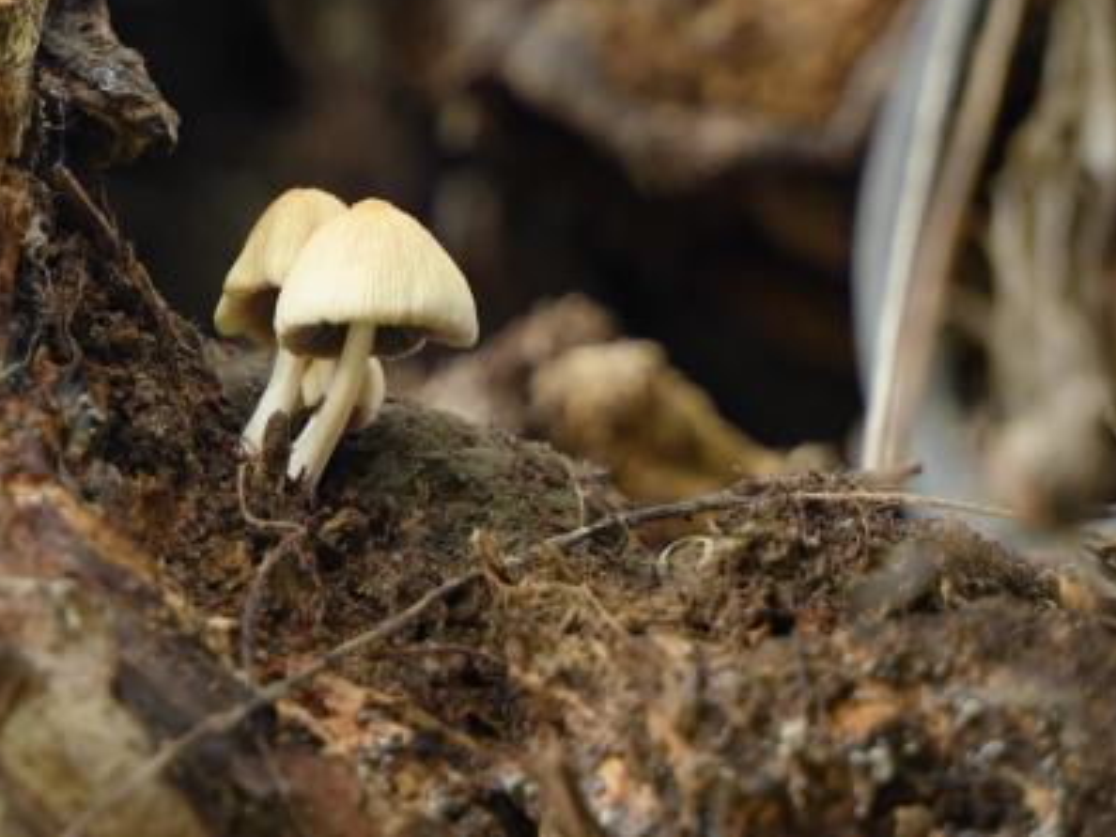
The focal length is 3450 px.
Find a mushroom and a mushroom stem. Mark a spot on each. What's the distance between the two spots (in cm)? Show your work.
Mushroom: at (364, 311), depth: about 29.0 cm
Mushroom stem: at (333, 407), depth: about 29.9 cm
Difference across the image: about 0.9 cm
Depth difference = 29.9 - 29.0 = 0.9 cm
Distance = sqrt(difference across the image^2 + depth difference^2) = sqrt(0.9^2 + 0.9^2) = 1.3 cm
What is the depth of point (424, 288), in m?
0.292
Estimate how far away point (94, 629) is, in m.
0.252
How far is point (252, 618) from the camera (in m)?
0.270
